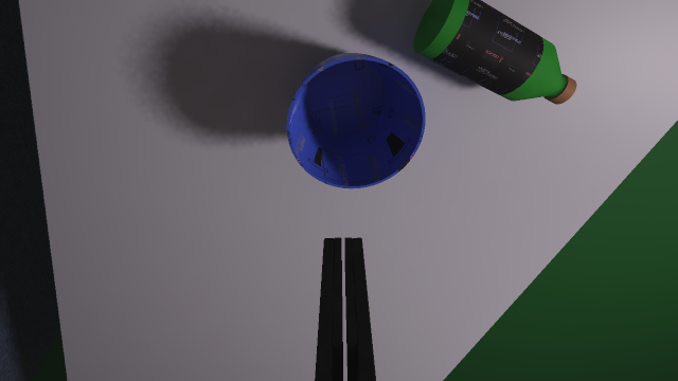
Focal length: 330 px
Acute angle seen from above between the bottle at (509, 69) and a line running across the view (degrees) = 25
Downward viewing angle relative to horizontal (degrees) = 57
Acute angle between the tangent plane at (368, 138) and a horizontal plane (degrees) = 79
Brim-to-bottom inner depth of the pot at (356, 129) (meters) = 0.097
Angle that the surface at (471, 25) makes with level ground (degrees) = 16
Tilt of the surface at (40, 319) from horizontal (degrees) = 90
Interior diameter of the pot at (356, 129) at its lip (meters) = 0.123
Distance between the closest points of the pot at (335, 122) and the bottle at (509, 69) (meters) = 0.032
